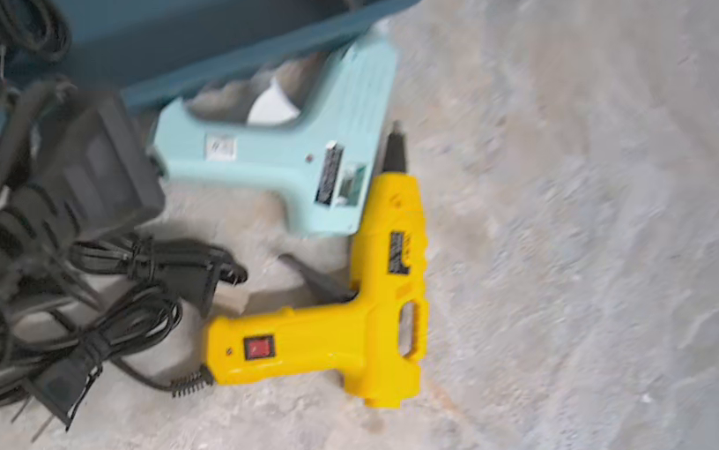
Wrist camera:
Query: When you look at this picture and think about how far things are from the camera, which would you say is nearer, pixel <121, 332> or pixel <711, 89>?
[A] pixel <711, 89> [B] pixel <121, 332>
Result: B
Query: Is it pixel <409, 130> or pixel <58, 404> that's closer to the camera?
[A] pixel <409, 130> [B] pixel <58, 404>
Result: B
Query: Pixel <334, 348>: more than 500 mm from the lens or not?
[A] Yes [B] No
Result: B
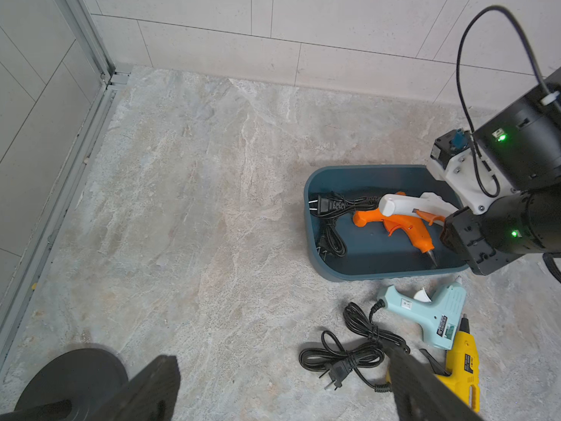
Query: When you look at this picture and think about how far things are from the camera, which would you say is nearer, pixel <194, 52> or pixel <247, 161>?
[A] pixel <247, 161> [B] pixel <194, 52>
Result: A
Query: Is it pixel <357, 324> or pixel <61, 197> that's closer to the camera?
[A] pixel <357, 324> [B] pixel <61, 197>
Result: A
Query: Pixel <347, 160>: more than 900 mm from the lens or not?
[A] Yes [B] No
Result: B
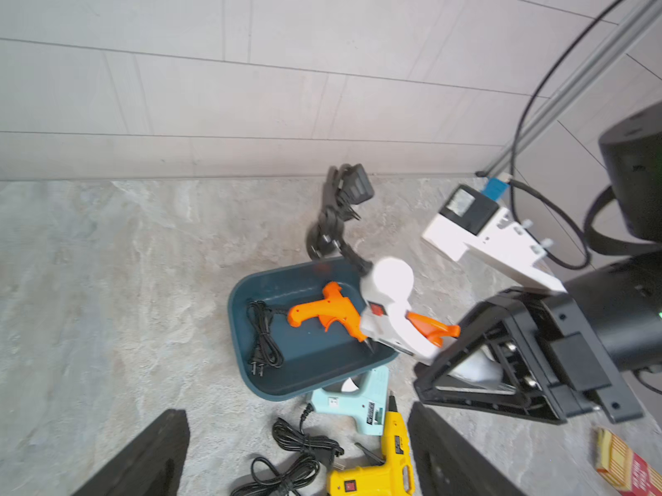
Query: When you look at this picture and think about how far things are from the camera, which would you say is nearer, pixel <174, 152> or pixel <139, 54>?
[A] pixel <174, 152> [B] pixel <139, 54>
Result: B
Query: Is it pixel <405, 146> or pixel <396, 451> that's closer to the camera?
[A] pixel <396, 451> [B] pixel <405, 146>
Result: A
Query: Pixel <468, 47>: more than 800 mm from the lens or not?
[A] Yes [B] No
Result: B
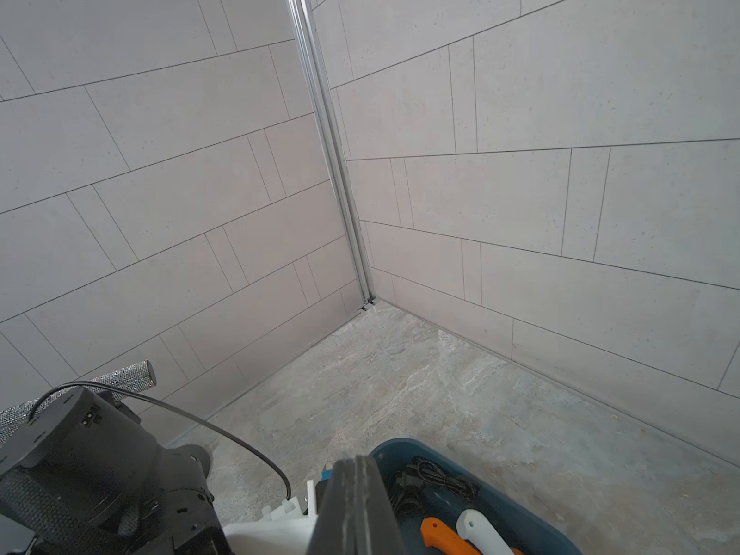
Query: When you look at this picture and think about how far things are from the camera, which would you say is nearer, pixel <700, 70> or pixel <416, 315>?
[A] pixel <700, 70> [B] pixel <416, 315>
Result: A
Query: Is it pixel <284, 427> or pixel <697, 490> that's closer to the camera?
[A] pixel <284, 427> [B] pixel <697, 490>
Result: B
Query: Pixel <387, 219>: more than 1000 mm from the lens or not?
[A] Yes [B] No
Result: B
